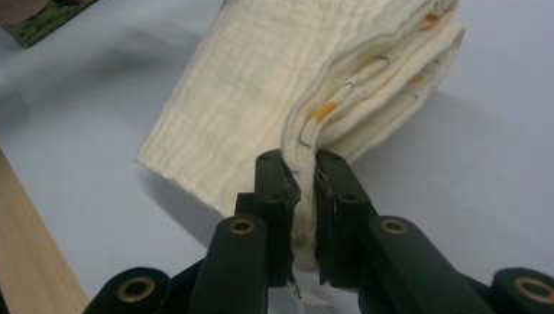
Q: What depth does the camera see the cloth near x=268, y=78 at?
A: Roughly 15.6cm
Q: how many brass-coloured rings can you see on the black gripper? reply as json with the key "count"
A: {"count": 4}
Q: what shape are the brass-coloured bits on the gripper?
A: they're round, like little rings.
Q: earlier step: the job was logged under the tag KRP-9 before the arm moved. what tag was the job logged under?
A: it was logged under KRP-9.
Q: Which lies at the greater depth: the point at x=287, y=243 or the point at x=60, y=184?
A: The point at x=60, y=184
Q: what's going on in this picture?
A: a black gripper is pinching a folded cream cloth above a whitish surface, with a strip of wood at the lower left and part of a green and brown item at the top left.
